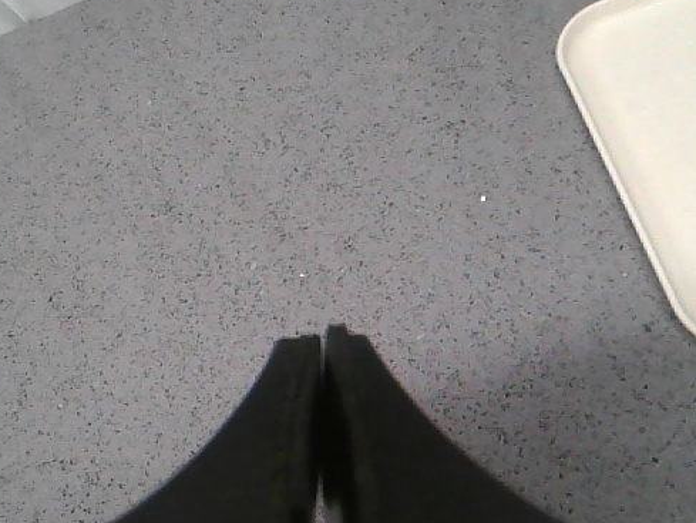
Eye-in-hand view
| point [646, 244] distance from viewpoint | 351 mm |
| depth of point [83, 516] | 400 mm |
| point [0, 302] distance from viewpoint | 482 mm |
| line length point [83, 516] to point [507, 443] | 239 mm |
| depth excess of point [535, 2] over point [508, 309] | 71 mm |
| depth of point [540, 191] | 392 mm |
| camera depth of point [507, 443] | 347 mm |
